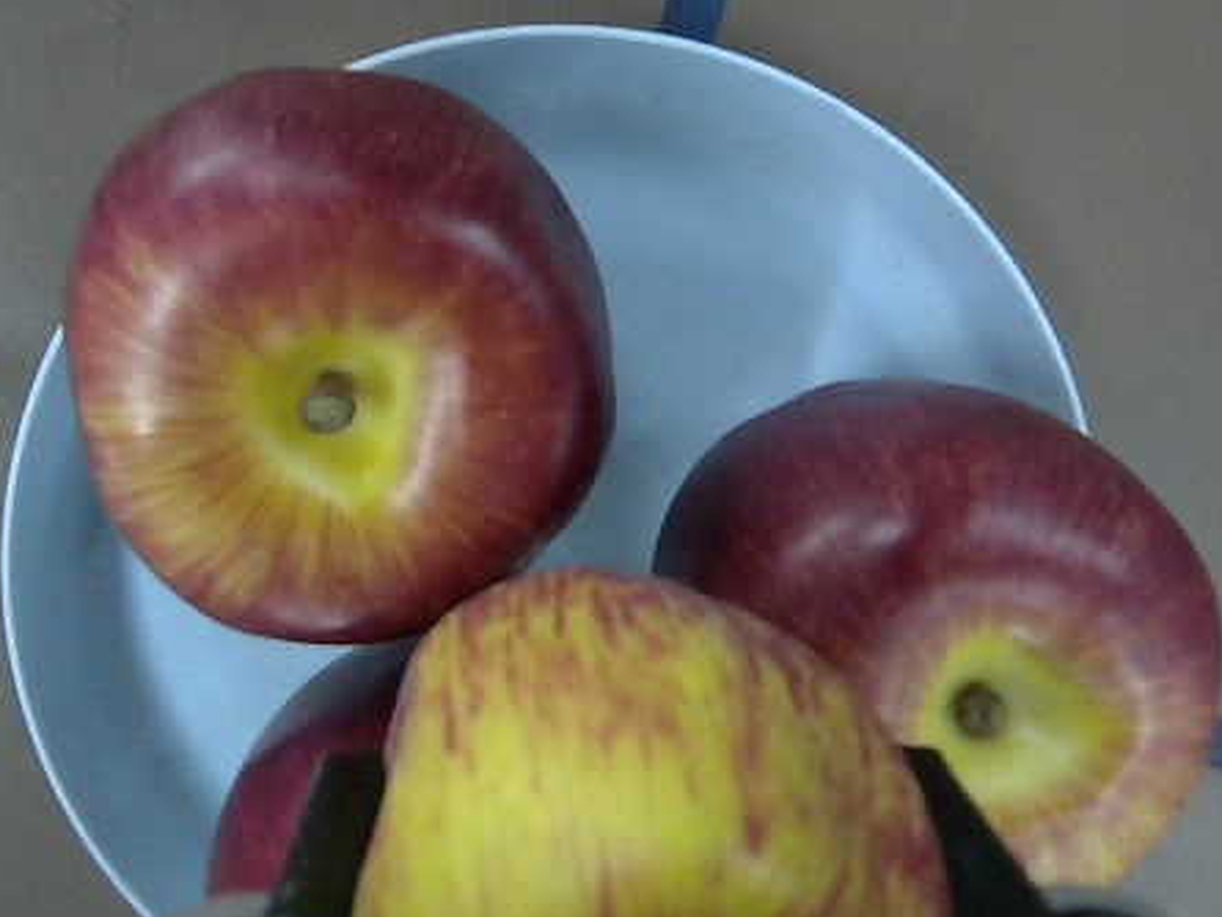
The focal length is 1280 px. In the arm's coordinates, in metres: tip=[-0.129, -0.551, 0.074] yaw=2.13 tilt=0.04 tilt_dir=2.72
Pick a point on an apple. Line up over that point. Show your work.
Apple: pixel (337, 312)
Going straight down, the gripper lands at: (584, 630)
Offset right in the image ~ -0.035 m
Offset up in the image ~ 0.063 m
Image right, in the arm's axes = (cos(yaw), sin(yaw)) = (cos(2.13), sin(2.13)) = (-0.531, 0.848)
Image up, in the arm's axes = (-sin(yaw), cos(yaw)) = (-0.848, -0.531)
Move = offset right * image right + offset up * image up = -0.035 * (-0.531, 0.848) + 0.063 * (-0.848, -0.531) = (-0.035, -0.063) m
Target = tip + move = (-0.129, -0.551) + (-0.035, -0.063) = (-0.164, -0.614) m
Length of the move = sqrt((-0.035)**2 + (-0.063)**2) = 0.072 m
Lined up before moving (within 0.02 m)? 0.072 >= 0.02, so no
